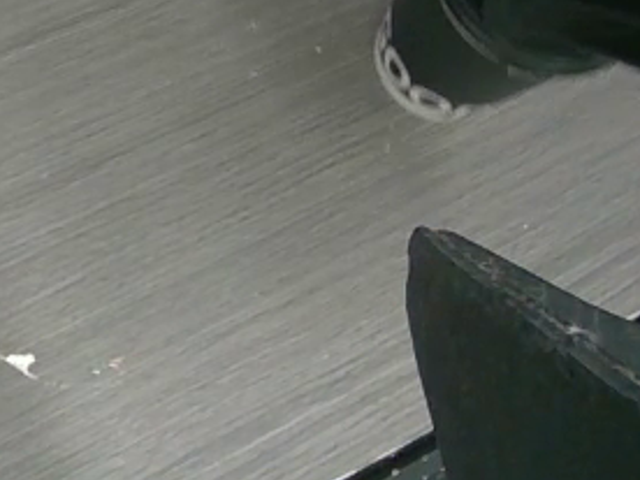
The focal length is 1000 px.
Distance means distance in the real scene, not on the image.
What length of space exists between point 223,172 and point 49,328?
103 millimetres

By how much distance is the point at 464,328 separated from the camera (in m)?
0.132

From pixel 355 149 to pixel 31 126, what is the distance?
14.9 centimetres

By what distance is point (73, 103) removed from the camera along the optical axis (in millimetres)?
430

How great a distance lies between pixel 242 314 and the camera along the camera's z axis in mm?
437

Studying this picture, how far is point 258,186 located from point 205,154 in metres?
0.028

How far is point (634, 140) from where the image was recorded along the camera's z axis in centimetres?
51.8

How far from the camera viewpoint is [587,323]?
0.111 metres

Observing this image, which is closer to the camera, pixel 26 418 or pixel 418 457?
pixel 26 418

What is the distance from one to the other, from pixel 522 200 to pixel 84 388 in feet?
0.723

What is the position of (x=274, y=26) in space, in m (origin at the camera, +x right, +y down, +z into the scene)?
(-0.022, -0.100, 0.469)

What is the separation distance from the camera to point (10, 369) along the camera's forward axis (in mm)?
400

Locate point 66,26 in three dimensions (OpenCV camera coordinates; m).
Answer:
(-0.114, -0.096, 0.435)

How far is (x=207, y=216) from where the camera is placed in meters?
0.440

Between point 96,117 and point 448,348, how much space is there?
322 millimetres

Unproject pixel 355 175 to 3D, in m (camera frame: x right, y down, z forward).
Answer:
(0.015, -0.030, 0.467)

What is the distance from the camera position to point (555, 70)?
0.380m

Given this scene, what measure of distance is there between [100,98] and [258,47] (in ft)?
0.261

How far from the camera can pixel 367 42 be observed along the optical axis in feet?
1.585
